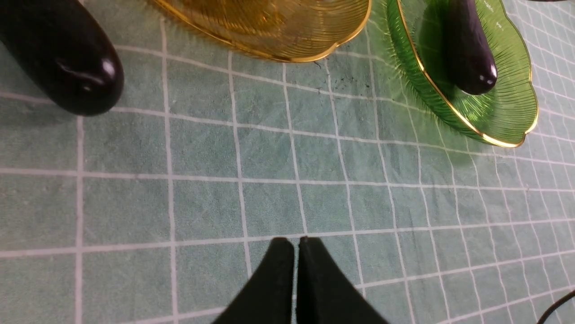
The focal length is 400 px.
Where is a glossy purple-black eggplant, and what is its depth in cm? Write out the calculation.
Position in the image: (56, 42)
Endpoints: (29, 76), (95, 20)
Span in pixels = √((95 - 29)² + (76 - 20)²) = 87 px
Physical span ≈ 4.2 cm
Distance = focal length · physical span / span in pixels = 400 · 4.2 / 87 = 19.3 cm
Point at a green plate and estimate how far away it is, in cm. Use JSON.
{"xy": [494, 116], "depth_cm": 47.4}
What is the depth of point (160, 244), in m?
0.22
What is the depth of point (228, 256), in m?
0.24
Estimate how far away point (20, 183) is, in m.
0.19
